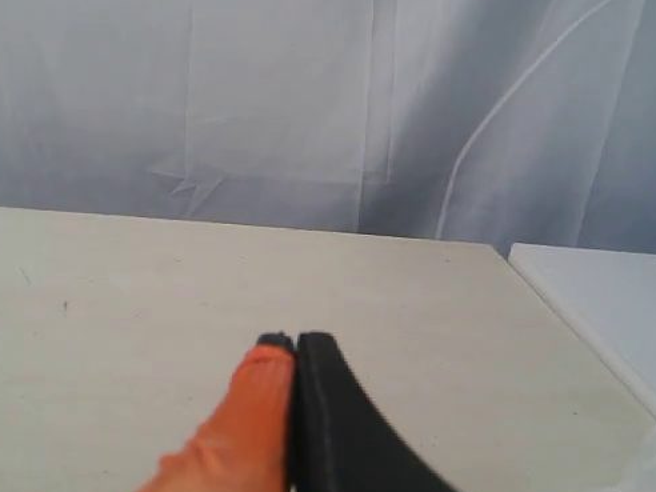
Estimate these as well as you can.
Q: Depth estimate for the point at column 486, row 375, please.
A: 20.8 inches
Q: How far back from the lens is the point at column 414, row 134?
A: 31.9 inches
Q: nearer the camera? the point at column 339, row 396 or the point at column 31, row 451
A: The point at column 339, row 396
Q: Check which of the point at column 99, row 375 and the point at column 627, row 110 is farther from the camera.
A: The point at column 627, row 110
Q: Distance from the point at column 339, row 396 to the point at column 627, row 110?
A: 33.6 inches
Q: What depth does the camera see the point at column 406, row 422 at?
A: 18.1 inches
Q: Judging from the image, how far is the point at column 99, row 375 from the point at column 406, row 422?
A: 8.3 inches
